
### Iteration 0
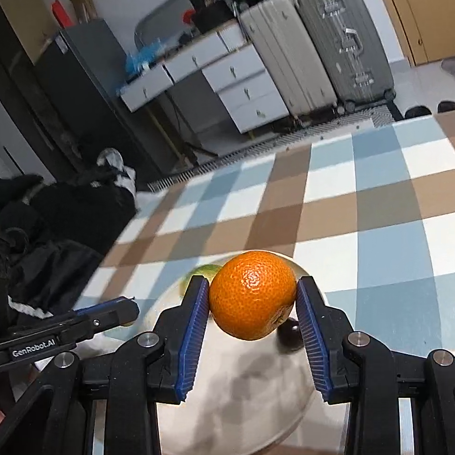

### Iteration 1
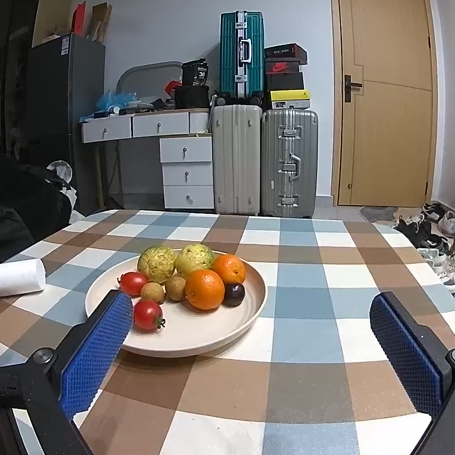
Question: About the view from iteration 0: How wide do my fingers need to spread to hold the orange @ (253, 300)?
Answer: The width of the orange @ (253, 300) is 3.7 cm.

